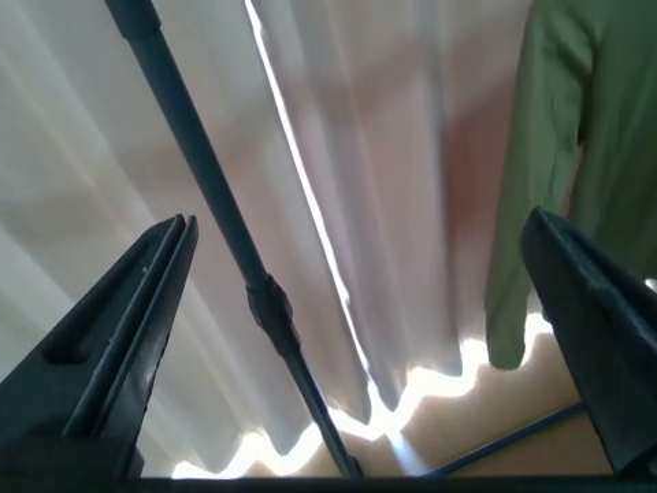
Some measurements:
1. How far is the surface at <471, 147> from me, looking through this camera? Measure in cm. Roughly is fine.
62 cm
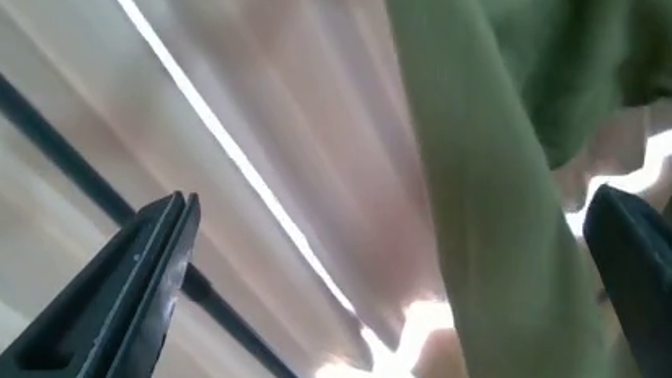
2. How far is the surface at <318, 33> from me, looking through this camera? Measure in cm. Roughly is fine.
67 cm
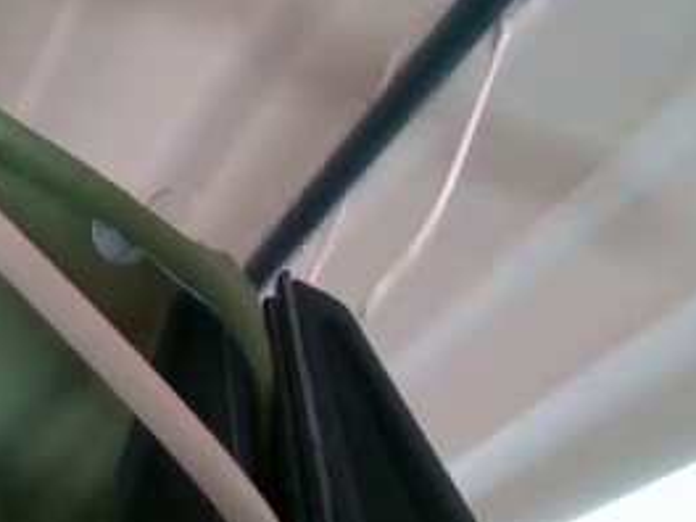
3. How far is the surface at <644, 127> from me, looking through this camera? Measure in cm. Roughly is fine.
71 cm
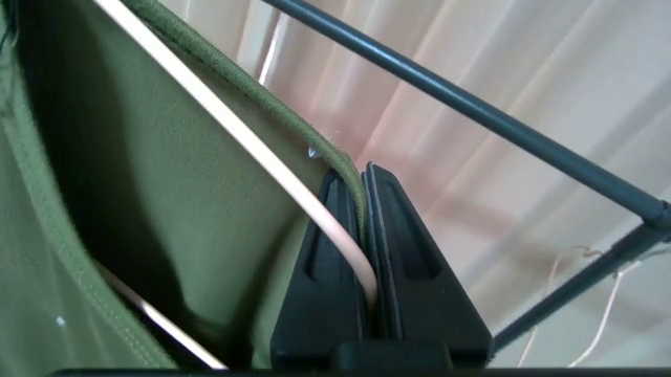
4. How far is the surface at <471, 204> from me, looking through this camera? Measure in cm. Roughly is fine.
62 cm
